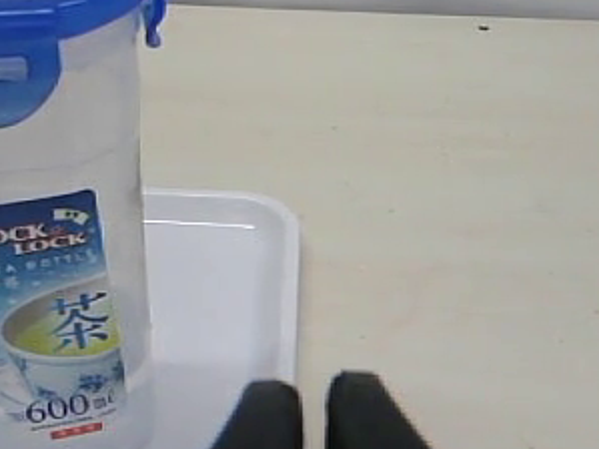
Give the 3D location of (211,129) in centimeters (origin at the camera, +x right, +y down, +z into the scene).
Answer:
(-4.9, -5.3, 54.5)

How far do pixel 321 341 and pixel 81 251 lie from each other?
0.152 metres

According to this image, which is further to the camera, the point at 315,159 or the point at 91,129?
the point at 315,159

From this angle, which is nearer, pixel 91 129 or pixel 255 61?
pixel 91 129

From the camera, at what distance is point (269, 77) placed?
0.597m

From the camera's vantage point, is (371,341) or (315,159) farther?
(315,159)

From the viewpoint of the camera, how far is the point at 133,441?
1.126 feet

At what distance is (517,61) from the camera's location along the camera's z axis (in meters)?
0.625

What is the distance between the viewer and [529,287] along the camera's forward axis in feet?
1.435

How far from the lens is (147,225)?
1.528ft

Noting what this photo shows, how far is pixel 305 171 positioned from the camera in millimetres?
511

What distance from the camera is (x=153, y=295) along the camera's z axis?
424 millimetres

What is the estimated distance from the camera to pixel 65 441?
322 mm

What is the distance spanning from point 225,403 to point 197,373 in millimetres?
20

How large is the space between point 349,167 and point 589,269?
0.438ft

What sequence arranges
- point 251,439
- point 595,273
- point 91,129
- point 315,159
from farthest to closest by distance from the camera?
point 315,159
point 595,273
point 91,129
point 251,439

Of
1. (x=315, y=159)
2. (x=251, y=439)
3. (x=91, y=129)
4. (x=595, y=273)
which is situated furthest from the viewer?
(x=315, y=159)

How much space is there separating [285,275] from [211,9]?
12.26 inches

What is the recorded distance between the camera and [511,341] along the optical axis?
1.336 ft

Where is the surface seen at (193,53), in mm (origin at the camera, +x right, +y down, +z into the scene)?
(-67, -109, 624)

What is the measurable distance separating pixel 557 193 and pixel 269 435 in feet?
1.394

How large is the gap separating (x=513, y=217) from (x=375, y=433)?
0.397 m

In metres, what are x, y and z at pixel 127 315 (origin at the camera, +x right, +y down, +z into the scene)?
(-0.053, 0.028, 0.304)
